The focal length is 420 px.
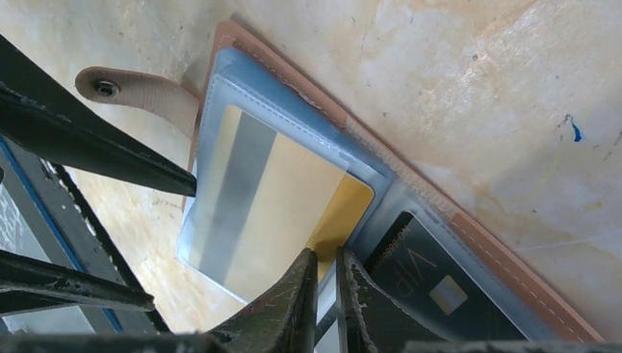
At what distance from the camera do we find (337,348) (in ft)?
0.537

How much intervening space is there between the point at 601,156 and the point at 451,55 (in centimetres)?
4.2

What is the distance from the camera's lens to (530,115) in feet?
0.315

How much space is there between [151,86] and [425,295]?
0.438ft

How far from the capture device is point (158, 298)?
0.279 meters

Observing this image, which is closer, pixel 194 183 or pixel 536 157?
pixel 536 157

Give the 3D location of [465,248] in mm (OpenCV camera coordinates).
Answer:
(43, 20, 112)

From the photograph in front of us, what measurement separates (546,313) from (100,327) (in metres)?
0.368

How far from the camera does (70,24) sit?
9.15 inches

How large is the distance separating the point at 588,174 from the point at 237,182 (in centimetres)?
10.9

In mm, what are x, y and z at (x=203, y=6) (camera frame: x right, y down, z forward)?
(-39, -62, 159)

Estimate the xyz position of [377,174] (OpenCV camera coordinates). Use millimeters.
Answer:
(20, -1, 123)

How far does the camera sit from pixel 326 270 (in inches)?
5.92

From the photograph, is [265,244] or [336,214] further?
[265,244]

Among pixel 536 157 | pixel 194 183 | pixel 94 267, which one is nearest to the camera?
pixel 536 157

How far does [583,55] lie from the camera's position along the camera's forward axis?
0.085 metres

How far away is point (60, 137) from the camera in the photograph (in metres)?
0.145

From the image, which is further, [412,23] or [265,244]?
[265,244]

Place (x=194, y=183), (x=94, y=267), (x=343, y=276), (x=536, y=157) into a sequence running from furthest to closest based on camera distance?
(x=94, y=267), (x=194, y=183), (x=343, y=276), (x=536, y=157)

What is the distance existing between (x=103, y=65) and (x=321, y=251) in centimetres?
15.8

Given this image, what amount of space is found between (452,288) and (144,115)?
0.168 metres

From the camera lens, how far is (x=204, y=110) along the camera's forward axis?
147 millimetres

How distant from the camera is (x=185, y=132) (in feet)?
0.599
